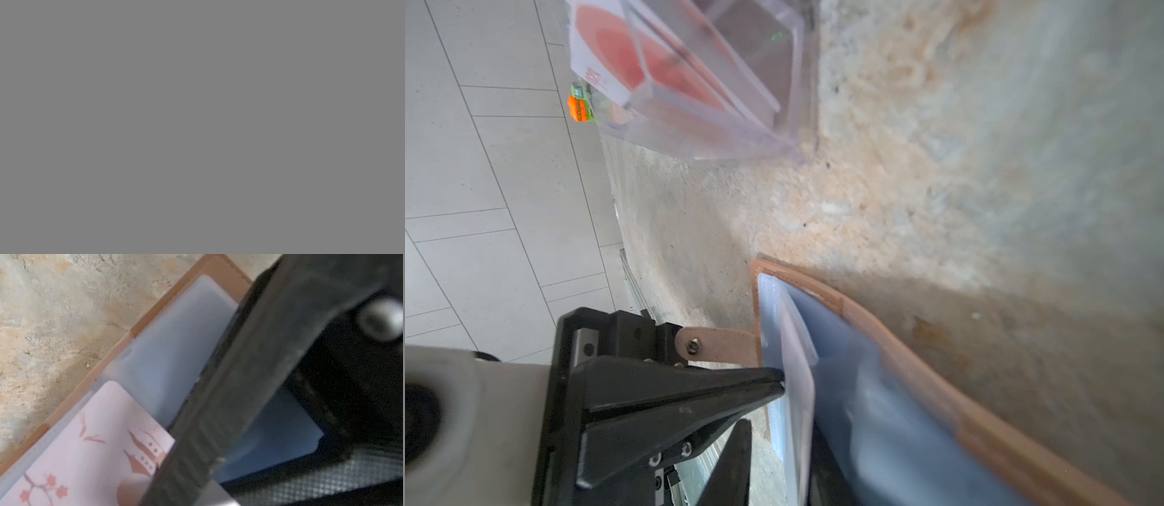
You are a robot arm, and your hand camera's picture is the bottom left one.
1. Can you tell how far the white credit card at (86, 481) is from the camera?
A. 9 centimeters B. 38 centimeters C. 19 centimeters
A.
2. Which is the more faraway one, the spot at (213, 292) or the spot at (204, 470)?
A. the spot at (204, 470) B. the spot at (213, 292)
B.
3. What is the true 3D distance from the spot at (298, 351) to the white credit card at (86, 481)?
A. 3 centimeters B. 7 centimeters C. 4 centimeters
B.
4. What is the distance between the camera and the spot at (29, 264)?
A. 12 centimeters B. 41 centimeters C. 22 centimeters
A.
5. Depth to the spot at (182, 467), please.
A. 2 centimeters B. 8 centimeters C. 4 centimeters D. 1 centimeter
B.
